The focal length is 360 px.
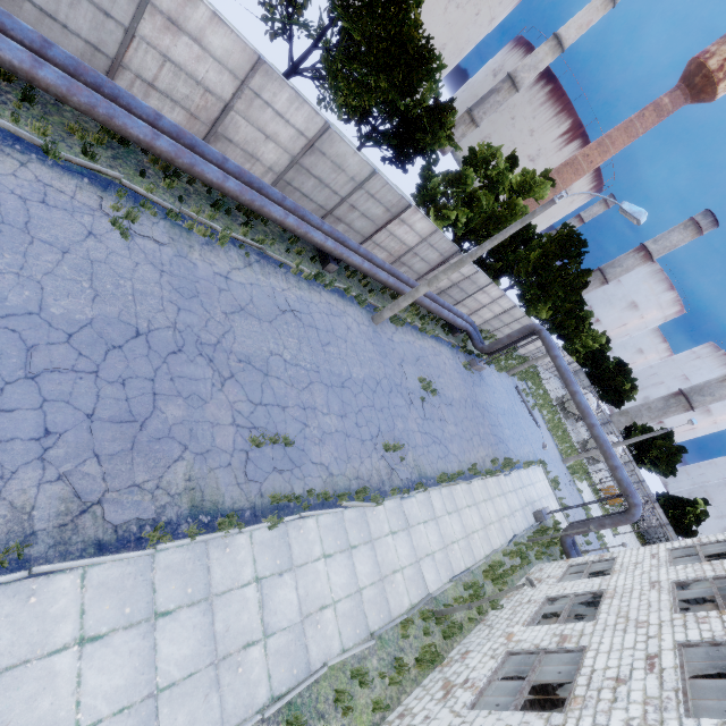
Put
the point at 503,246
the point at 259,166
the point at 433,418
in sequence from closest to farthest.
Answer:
1. the point at 259,166
2. the point at 433,418
3. the point at 503,246

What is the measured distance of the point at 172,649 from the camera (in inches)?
236

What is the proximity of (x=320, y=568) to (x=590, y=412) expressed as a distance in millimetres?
18652

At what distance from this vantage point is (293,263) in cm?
1391

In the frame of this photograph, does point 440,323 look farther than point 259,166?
Yes

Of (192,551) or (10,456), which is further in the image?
(192,551)

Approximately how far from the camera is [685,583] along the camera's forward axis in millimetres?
11195

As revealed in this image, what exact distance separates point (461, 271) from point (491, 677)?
2070cm

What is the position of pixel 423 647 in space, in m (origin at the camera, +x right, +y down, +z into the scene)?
(1.70, 7.97, 10.18)

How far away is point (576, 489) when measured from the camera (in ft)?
109

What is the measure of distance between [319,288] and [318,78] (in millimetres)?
8067

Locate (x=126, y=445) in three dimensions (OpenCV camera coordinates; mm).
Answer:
(-4459, 1551, 6844)

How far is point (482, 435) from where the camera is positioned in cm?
2141

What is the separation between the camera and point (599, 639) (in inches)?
358

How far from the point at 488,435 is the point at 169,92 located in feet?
70.9

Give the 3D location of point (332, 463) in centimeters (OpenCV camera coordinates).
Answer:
(-90, 299, 1081)

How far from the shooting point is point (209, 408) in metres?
8.52

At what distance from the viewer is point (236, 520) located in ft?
25.6

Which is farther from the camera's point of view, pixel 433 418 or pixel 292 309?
pixel 433 418

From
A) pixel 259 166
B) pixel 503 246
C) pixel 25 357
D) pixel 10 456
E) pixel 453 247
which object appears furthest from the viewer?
pixel 503 246

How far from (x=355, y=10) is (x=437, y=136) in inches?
295

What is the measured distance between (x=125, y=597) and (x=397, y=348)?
14010 mm

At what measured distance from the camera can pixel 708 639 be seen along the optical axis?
25.4 ft
